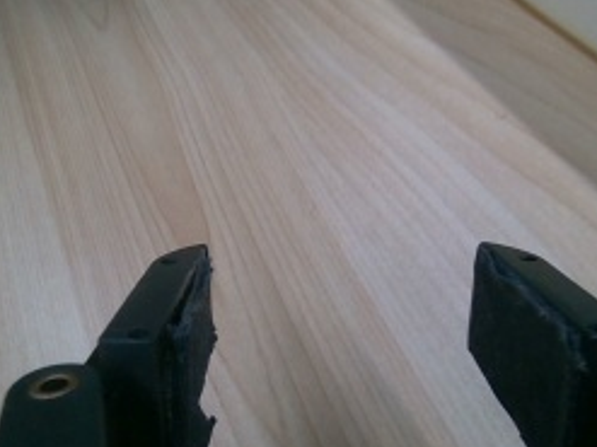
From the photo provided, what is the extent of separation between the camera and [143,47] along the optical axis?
8.82 inches

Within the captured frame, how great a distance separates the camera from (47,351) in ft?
0.483

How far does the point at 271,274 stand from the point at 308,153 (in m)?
0.048

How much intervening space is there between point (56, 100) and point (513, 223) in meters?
0.176

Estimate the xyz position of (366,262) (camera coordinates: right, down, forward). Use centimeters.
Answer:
(2.0, 1.1, 15.4)

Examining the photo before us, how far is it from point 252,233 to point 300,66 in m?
0.079

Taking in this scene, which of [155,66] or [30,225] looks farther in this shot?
[155,66]

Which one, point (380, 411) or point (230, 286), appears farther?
point (230, 286)

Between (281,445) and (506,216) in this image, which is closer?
(281,445)

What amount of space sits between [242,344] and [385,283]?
0.044m

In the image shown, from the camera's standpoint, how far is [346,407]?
5.13 inches

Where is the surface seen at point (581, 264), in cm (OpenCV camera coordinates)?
(8.0, 1.2, 14.7)

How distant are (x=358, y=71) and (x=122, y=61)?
0.098m

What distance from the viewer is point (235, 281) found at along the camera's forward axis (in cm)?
15.4

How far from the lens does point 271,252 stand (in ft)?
0.522

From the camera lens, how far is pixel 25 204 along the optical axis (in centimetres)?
18.0

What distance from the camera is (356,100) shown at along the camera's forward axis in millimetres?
194

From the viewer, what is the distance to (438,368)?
5.27 inches

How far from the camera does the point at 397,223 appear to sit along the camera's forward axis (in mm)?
161

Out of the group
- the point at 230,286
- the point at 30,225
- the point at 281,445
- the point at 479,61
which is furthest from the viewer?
the point at 479,61

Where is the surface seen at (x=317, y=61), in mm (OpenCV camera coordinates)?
(8, -63, 208)

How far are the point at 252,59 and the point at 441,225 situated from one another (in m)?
0.105

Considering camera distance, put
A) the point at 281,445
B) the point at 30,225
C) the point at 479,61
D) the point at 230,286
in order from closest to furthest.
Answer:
the point at 281,445
the point at 230,286
the point at 30,225
the point at 479,61
